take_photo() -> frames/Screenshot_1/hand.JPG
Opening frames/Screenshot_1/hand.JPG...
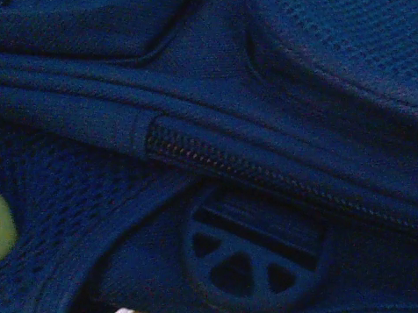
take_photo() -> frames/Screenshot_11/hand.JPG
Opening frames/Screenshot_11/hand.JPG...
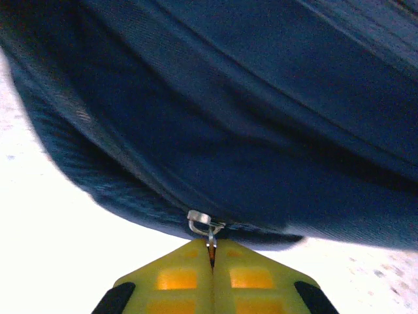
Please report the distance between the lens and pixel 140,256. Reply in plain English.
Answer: In camera coordinates, pixel 140,256 has a depth of 0.155 metres.
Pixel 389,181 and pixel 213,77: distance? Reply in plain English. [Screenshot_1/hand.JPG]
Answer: The segment joining pixel 389,181 and pixel 213,77 has a length of 0.046 metres.
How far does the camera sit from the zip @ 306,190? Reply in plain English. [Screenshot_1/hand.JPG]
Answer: The z-distance from the camera to the zip @ 306,190 is 0.070 metres.
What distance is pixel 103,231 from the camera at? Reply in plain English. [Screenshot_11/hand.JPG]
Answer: The distance between the lens and pixel 103,231 is 0.160 metres.
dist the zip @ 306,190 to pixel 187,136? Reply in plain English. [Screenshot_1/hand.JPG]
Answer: Straight-line distance, the zip @ 306,190 to pixel 187,136: 0.028 metres.
